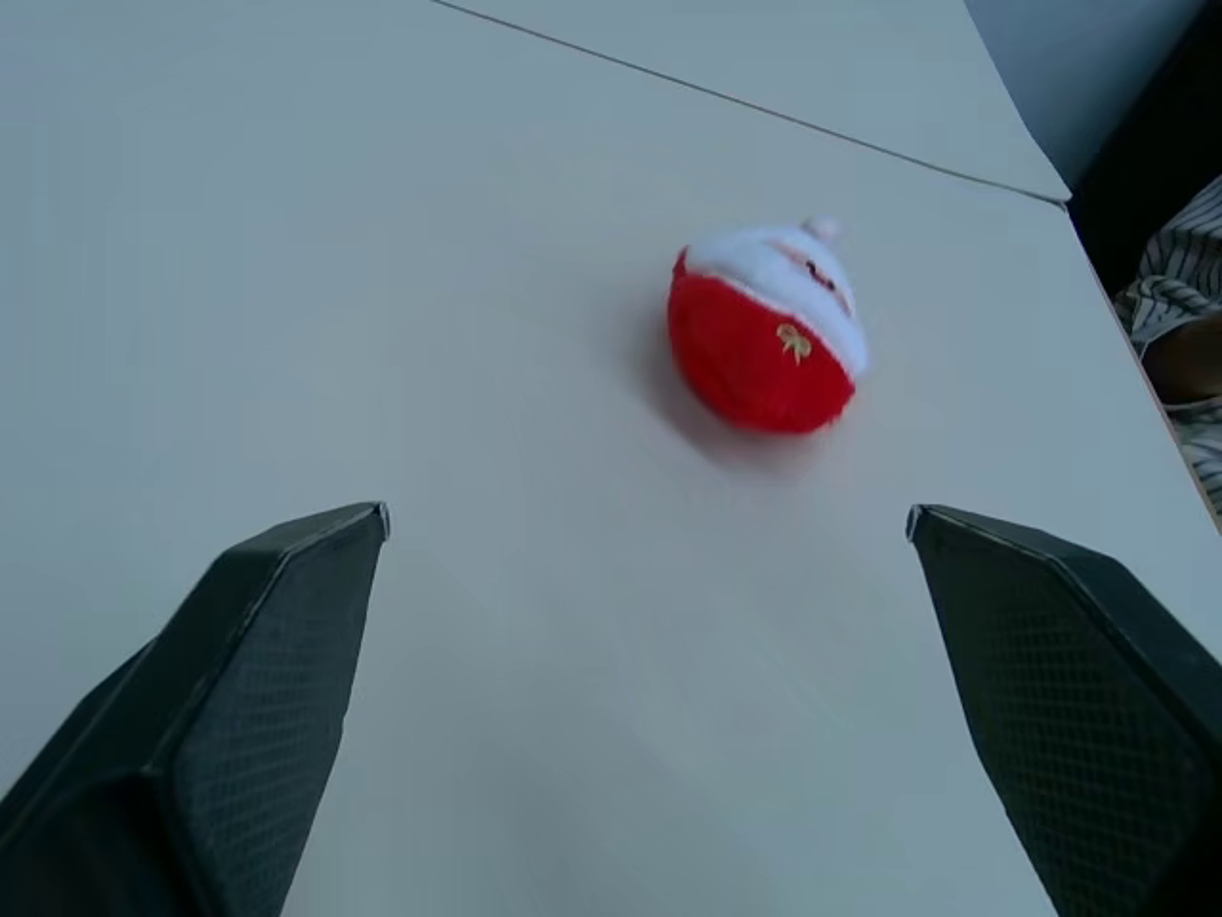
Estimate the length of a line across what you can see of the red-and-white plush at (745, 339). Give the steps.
Actual span ≈ 5.3 cm
Endpoints: (675, 359), (856, 310)
Span in the image = sqrt((856 - 675)^2 + (359 - 310)^2) = 188 px
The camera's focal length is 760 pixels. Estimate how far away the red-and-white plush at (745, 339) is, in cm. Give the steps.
Distance from the camera = focal length * actual span / span in the image = 760 * 5.3 / 188 = 21.4 cm
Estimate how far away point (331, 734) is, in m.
0.08
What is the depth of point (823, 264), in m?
0.22
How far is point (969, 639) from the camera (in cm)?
8.8
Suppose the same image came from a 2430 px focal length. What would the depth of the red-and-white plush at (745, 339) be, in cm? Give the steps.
Distance from the camera = focal length * actual span / span in the image = 2430 * 5.3 / 188 = 68.5 cm
